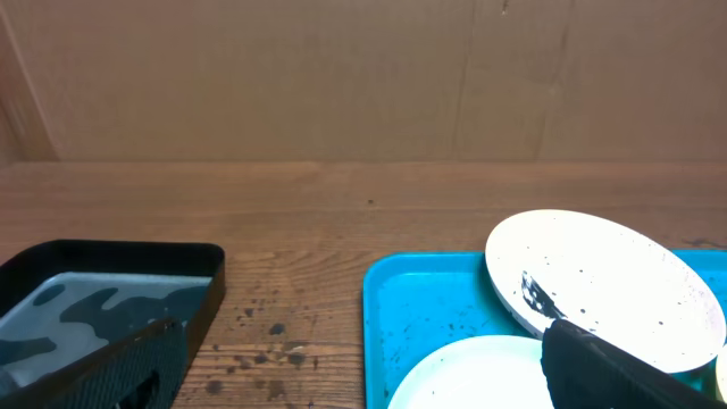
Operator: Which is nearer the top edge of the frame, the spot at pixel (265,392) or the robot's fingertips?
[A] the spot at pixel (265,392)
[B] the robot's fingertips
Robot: [B]
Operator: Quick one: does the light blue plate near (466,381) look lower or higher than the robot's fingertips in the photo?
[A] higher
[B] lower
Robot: [B]
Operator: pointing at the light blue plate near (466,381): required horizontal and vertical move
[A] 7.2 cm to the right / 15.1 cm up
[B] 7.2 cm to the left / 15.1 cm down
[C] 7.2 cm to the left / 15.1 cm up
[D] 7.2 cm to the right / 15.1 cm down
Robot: [D]
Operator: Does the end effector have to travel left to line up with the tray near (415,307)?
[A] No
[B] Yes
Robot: [A]
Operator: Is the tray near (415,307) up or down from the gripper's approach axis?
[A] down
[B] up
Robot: [A]
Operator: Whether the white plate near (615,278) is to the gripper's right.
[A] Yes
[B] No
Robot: [A]
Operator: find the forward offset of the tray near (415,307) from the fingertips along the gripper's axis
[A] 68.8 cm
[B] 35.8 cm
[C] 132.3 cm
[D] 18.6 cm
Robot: [D]
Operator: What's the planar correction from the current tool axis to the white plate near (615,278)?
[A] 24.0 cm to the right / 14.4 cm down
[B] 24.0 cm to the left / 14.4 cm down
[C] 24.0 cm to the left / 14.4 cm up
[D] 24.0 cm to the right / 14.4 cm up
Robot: [A]
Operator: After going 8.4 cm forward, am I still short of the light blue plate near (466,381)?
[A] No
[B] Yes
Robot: [B]
